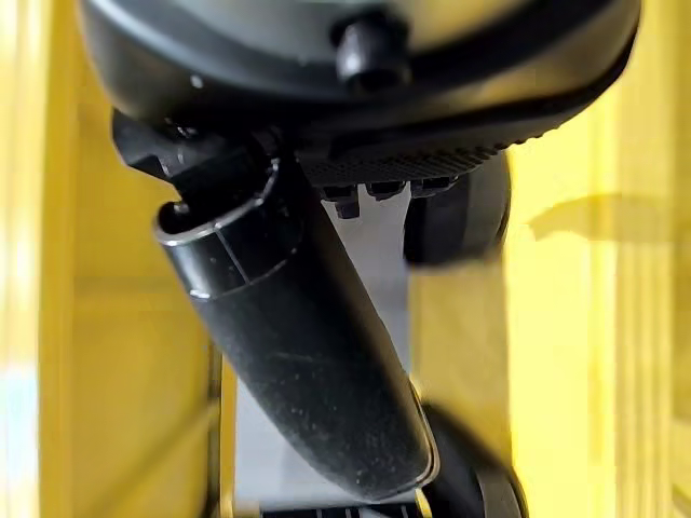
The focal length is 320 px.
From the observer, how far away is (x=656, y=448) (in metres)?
0.213

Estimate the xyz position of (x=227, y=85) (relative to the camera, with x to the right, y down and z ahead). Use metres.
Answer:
(-0.016, -0.026, 0.045)

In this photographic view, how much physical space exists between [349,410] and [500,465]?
0.328m

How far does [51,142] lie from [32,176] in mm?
24

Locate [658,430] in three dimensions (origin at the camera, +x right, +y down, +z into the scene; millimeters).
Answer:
(210, 108, 213)

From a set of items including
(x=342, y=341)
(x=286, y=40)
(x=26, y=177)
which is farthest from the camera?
(x=26, y=177)

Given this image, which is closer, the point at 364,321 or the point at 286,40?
the point at 286,40

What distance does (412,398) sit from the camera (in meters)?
0.078

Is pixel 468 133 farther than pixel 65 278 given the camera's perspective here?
No

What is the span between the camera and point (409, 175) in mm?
84

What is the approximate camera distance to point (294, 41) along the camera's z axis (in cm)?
4.0

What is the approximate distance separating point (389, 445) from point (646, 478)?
257 mm

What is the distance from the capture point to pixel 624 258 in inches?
8.16

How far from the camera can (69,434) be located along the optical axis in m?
0.212

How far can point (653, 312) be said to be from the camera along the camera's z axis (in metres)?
0.212

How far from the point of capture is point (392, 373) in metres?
0.070

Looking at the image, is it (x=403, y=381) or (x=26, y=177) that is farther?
(x=26, y=177)

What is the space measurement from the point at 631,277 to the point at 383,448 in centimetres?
22.4

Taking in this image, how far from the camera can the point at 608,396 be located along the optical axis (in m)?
0.206

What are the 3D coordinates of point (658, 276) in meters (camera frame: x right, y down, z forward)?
(0.208, 0.005, 0.213)

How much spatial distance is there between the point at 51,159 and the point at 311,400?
24.6 centimetres

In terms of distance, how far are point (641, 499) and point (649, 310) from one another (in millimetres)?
127

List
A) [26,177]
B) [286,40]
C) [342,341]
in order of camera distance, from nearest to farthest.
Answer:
[286,40], [342,341], [26,177]
